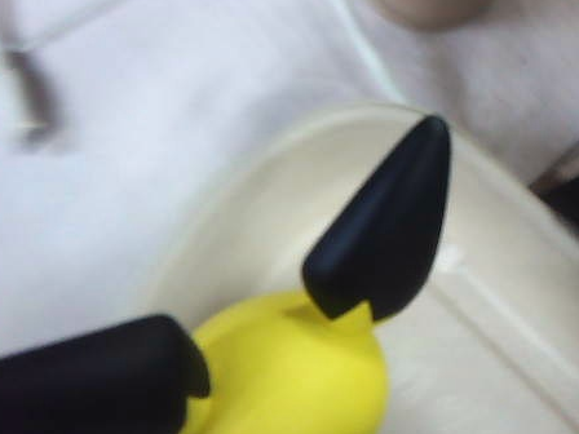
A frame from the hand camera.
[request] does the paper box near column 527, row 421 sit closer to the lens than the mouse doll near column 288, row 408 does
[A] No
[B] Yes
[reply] [A]
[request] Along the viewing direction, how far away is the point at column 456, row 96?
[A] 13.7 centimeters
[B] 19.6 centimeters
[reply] [B]
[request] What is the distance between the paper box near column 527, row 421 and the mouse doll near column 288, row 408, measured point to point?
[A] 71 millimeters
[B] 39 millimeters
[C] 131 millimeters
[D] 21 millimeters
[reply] [C]
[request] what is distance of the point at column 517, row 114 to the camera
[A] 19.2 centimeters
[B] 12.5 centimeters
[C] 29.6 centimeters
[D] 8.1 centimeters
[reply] [A]
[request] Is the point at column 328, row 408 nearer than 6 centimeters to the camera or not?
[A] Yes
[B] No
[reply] [B]
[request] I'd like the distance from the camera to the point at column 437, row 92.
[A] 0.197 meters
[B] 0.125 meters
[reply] [A]
